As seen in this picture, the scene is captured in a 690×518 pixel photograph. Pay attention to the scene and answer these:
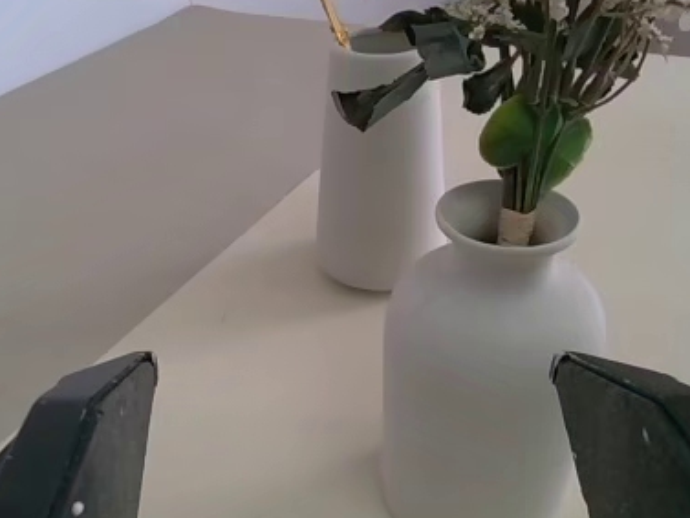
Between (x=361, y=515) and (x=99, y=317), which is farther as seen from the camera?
(x=99, y=317)

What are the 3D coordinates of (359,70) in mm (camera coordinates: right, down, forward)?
(7, -95, 377)

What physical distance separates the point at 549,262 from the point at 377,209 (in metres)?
0.186

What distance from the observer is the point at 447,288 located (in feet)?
0.783

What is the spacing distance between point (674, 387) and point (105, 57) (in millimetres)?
870

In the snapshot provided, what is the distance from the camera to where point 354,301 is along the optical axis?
434 millimetres

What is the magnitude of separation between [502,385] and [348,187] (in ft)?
0.634

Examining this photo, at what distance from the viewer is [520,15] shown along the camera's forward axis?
21.1cm

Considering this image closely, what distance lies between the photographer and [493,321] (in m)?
0.230

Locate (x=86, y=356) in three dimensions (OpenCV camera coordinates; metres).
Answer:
(-0.148, 0.056, 0.400)

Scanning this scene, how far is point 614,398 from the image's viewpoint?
0.290ft

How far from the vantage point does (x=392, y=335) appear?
0.835 feet

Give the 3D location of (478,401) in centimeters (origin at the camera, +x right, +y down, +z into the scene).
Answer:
(4.4, 4.8, 23.9)

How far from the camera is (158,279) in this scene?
0.462 m

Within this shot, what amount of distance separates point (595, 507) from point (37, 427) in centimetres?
7.0

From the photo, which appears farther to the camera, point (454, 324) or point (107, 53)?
point (107, 53)

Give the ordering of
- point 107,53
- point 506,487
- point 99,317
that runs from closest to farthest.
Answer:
1. point 506,487
2. point 99,317
3. point 107,53

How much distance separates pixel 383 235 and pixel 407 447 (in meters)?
0.172

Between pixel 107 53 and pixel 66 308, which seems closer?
pixel 66 308

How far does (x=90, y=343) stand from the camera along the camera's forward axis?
40.9 cm

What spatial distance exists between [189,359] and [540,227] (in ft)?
0.717

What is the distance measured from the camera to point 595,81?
219mm

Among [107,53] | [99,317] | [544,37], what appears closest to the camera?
[544,37]
